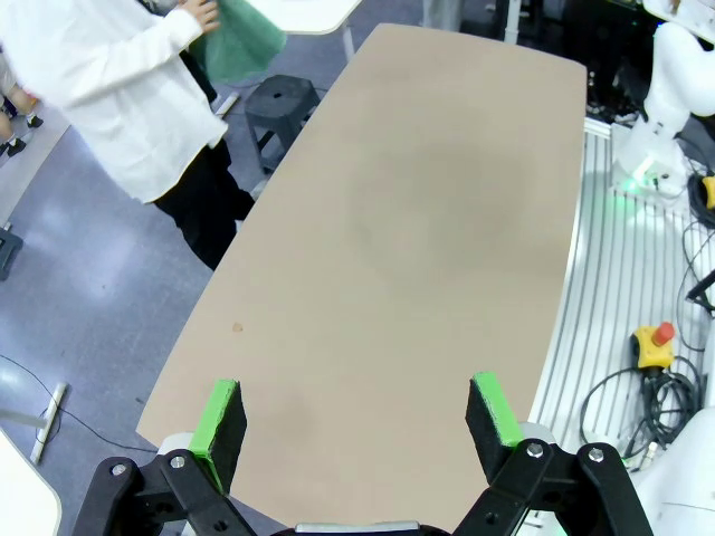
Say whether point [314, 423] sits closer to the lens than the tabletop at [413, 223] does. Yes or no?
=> Yes.
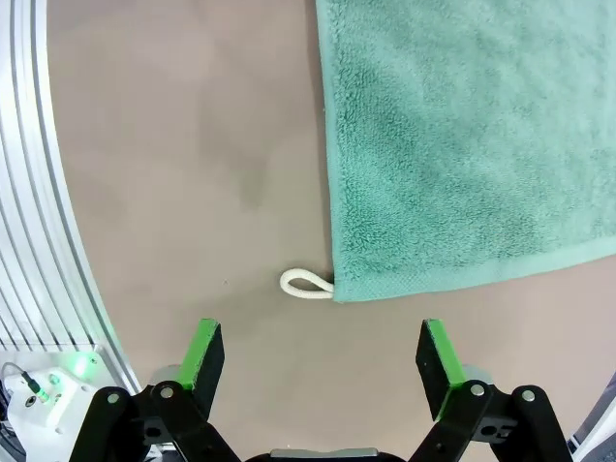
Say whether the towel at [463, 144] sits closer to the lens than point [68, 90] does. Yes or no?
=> No.
